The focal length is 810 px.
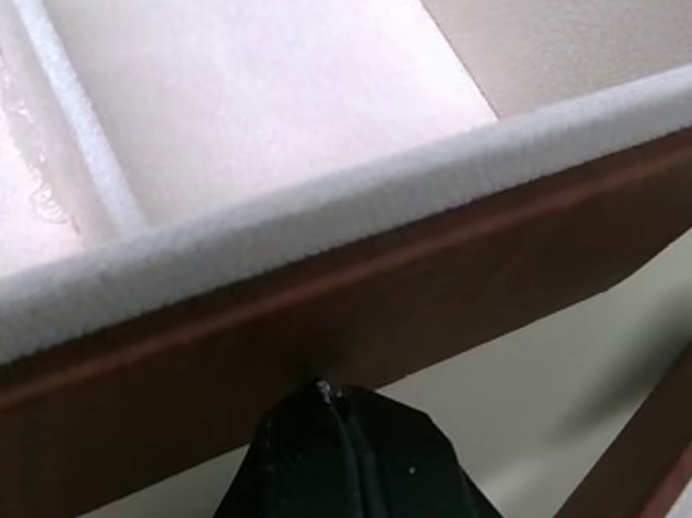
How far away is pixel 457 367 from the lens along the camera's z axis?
0.136 m

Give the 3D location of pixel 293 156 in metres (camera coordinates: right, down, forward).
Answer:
(-0.009, -0.017, 0.139)

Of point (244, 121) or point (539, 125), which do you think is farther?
point (244, 121)

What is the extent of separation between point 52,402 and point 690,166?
71mm

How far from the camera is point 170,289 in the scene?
0.200ft

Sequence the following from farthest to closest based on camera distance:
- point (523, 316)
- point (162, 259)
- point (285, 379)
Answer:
point (523, 316)
point (285, 379)
point (162, 259)

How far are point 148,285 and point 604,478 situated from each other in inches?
3.67

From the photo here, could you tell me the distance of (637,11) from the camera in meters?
0.123

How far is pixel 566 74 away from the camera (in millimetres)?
139

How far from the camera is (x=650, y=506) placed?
10.3 cm

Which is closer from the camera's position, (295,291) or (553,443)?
(295,291)

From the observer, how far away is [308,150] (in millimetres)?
141

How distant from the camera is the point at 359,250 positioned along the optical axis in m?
0.070

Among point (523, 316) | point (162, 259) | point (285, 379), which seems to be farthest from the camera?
point (523, 316)

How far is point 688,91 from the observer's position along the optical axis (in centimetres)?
8.1

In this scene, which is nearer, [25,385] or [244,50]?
[25,385]

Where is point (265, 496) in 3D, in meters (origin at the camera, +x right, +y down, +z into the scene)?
(-0.007, 0.021, 0.069)

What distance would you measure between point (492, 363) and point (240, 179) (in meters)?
0.053

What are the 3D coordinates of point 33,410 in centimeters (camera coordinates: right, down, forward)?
(-2.5, 1.2, 6.0)

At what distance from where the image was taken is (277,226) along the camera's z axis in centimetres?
6.1

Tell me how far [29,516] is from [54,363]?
0.043 meters

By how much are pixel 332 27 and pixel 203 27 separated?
25 mm

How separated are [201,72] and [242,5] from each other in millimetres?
19
